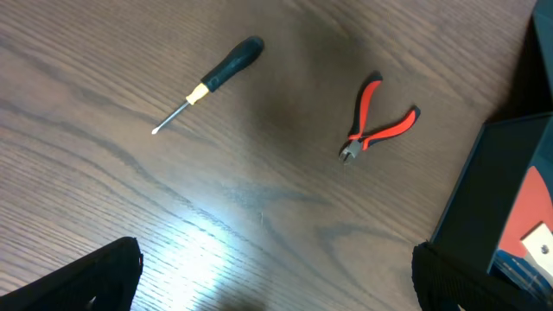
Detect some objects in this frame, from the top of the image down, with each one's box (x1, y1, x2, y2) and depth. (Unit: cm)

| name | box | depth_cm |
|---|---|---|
| black screwdriver | [151, 36, 264, 135] | 29.4 |
| red wire cutter | [340, 73, 421, 163] | 31.4 |

